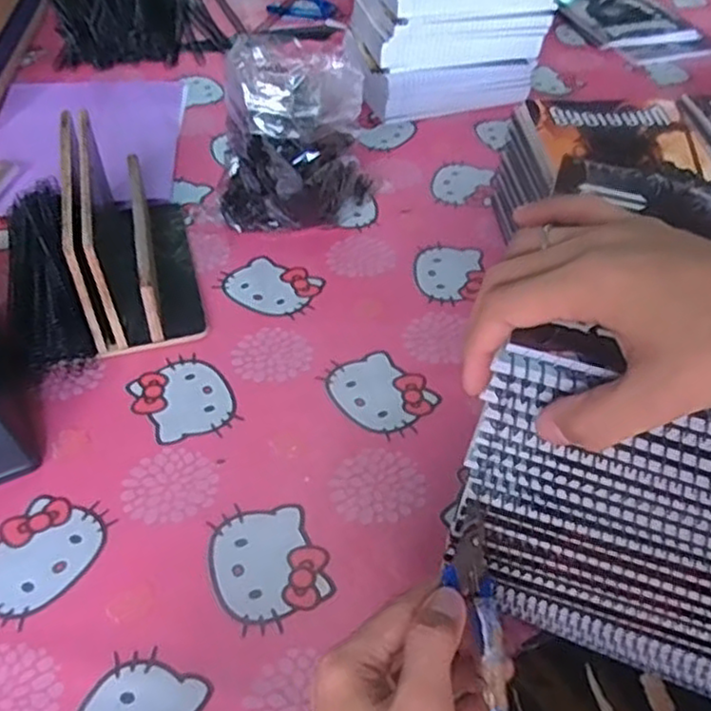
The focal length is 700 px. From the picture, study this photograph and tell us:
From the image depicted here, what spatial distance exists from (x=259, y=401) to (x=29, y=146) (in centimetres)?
46.9

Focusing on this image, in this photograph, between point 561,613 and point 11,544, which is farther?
point 11,544

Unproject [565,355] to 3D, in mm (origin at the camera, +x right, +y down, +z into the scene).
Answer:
(84, 0, 282)

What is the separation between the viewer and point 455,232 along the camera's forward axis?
0.719 meters

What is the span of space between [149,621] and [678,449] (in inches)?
12.90

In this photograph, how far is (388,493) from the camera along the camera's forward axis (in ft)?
1.653

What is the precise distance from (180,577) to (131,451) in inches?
4.42

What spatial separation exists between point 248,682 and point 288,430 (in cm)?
18.6

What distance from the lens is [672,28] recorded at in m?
1.031

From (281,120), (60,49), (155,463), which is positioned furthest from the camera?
(60,49)

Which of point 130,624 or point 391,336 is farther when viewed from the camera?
point 391,336

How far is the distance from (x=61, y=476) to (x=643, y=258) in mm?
420

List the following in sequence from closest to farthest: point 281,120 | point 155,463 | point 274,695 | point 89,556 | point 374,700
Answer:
point 374,700 → point 274,695 → point 89,556 → point 155,463 → point 281,120

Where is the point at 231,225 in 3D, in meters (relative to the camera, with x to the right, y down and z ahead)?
(-0.126, -0.132, 0.711)

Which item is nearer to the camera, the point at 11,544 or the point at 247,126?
the point at 11,544

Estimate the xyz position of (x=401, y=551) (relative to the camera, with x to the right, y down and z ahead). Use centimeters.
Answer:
(3.1, 13.3, 47.3)

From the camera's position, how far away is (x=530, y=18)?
2.741 ft

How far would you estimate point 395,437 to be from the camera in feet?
1.767

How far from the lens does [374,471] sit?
20.36 inches

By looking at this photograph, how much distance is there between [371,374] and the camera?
22.96 inches

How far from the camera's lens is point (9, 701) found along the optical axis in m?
0.404

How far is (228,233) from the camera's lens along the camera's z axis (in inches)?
27.68

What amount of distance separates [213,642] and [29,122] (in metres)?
0.692
